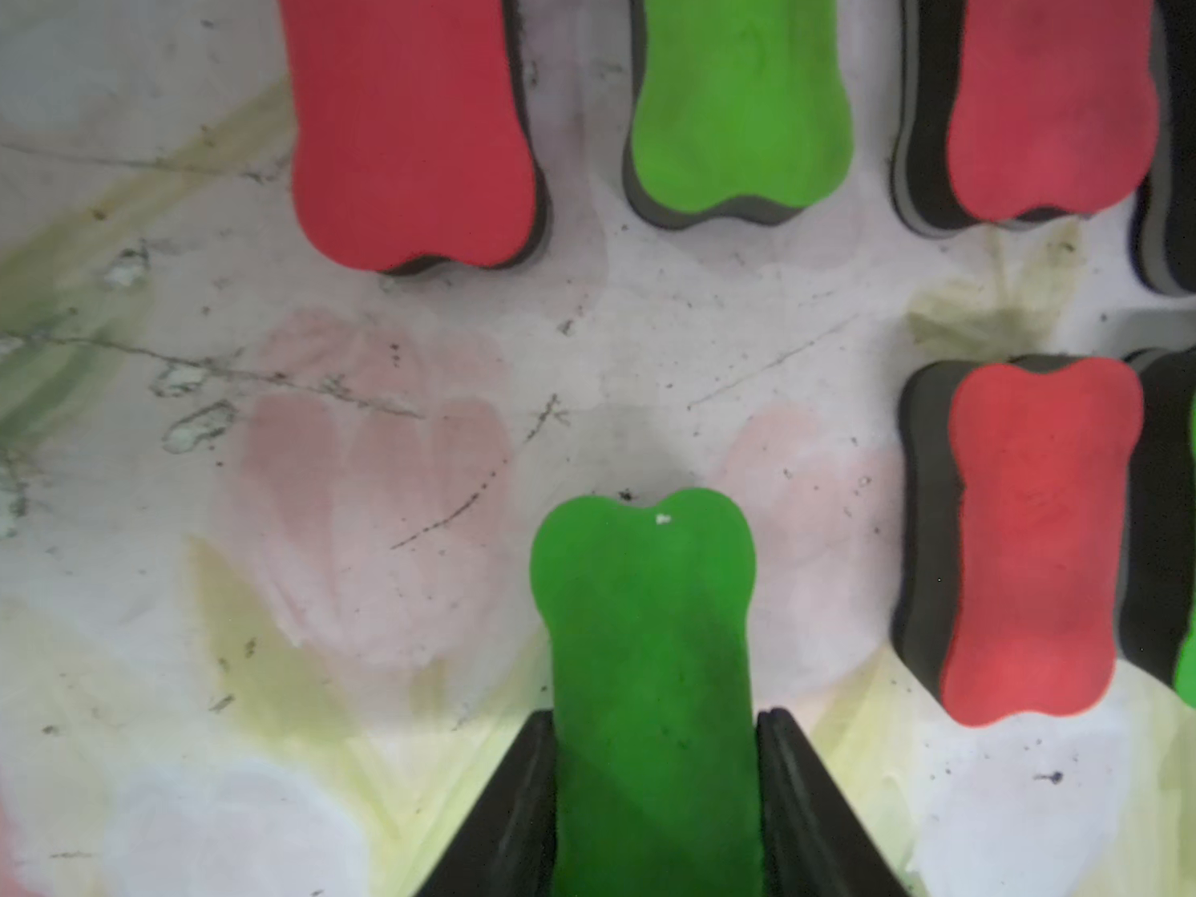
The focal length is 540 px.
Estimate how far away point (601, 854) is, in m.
0.079
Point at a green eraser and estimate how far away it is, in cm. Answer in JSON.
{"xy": [639, 576], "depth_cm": 9.0}
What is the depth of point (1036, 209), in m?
0.098
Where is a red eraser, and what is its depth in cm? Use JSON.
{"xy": [414, 162], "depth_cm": 8.5}
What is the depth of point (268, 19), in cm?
9.8
